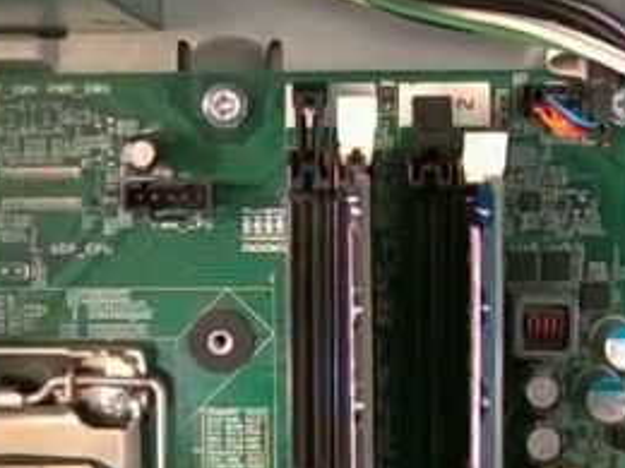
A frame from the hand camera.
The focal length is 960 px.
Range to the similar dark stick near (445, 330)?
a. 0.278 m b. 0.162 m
b
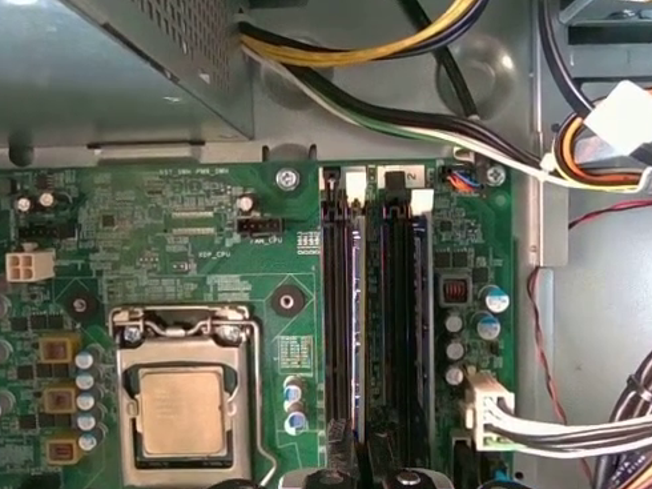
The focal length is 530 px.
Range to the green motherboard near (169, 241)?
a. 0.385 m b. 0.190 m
b
